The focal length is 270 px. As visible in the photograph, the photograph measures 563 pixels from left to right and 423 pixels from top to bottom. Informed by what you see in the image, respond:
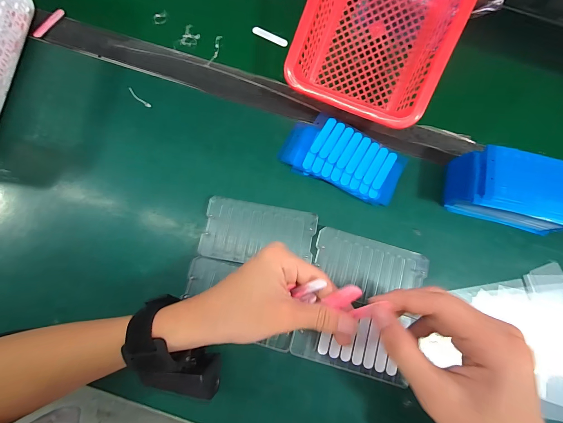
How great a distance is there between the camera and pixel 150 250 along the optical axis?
298 millimetres

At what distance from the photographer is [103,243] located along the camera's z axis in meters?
0.296

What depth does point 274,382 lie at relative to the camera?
0.278 meters

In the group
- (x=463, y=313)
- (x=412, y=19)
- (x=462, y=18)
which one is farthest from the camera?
(x=412, y=19)

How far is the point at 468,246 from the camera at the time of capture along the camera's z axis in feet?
1.025

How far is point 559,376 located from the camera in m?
0.287

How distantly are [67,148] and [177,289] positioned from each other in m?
0.219

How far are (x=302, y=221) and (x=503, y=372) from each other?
19.6 centimetres

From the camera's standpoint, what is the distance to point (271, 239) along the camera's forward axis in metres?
0.299

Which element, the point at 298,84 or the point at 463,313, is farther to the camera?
the point at 298,84

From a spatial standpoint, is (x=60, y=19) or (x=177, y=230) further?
(x=60, y=19)

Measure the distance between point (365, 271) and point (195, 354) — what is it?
186 mm

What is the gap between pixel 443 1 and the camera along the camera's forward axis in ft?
1.035

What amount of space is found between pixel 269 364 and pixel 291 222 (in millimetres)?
148

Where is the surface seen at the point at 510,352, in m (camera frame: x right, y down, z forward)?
(0.135, 0.083, 0.161)

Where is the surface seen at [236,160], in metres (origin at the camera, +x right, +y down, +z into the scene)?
(-0.053, -0.060, 0.323)

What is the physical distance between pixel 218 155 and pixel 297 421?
0.965 ft

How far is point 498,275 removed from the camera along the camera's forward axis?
0.306 m

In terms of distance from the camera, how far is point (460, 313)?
0.177 meters

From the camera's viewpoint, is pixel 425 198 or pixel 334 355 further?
pixel 425 198

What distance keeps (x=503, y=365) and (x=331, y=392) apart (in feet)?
0.564

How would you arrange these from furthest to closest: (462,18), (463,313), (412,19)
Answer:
(412,19)
(462,18)
(463,313)

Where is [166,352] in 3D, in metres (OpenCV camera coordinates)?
(-0.087, 0.107, 0.207)
